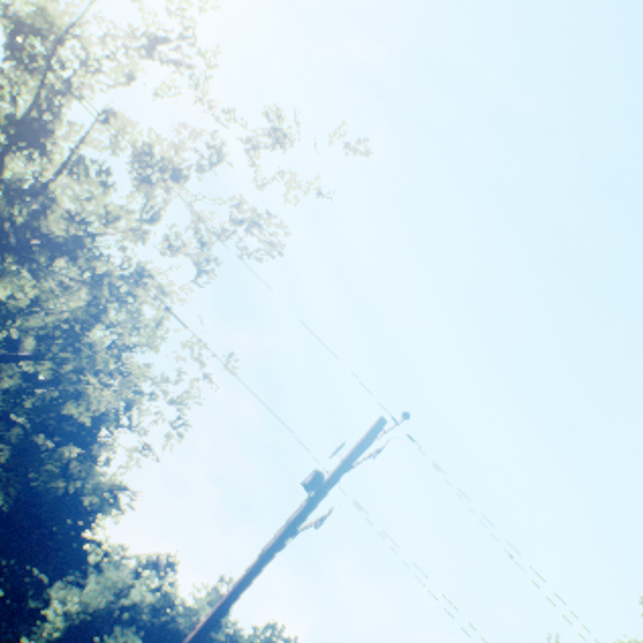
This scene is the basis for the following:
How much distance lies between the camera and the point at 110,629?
182 feet

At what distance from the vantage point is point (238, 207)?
51.8 feet

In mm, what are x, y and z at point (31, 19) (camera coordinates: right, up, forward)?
(-7221, 7503, 17684)

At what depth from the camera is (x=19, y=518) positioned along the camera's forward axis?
1868 inches

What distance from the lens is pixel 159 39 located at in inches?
670

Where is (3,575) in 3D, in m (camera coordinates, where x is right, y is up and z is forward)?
(-23.11, -18.82, 48.05)

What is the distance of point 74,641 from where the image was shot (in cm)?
5113

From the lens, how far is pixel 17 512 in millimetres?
47642

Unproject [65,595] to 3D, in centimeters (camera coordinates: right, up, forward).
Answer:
(-2425, -2656, 6228)

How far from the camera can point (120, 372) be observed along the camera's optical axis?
840 inches

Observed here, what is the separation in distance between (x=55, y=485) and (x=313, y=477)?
1221cm

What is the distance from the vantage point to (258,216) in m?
16.0

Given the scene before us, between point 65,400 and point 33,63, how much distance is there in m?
9.40

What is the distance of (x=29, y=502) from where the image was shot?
4608 cm
